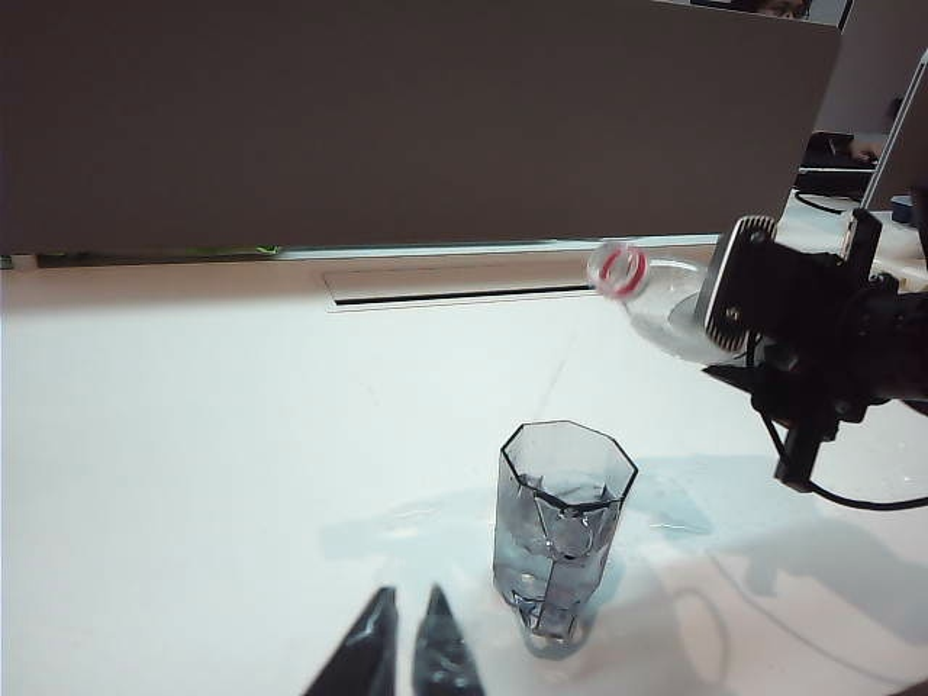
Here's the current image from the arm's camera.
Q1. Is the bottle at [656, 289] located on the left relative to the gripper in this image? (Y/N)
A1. N

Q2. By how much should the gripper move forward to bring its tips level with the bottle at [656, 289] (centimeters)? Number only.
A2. 28.9

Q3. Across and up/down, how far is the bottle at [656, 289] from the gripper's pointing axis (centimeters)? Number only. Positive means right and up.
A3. [11.1, -7.6]

